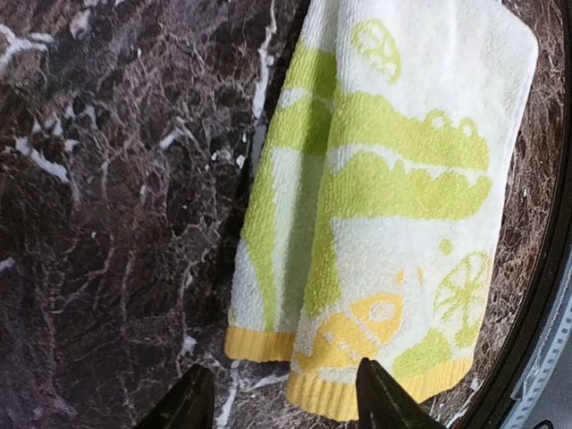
> How far is point x=454, y=146 from where the picture was taken?
13.4cm
> In this image, which is closer: point x=354, y=172 or point x=239, y=217?
point x=354, y=172
> How far away does point x=484, y=65 sit from the point where this was shot?
13.2cm
> Could you work out the distance between point x=197, y=30 and point x=484, y=65?
15.5cm
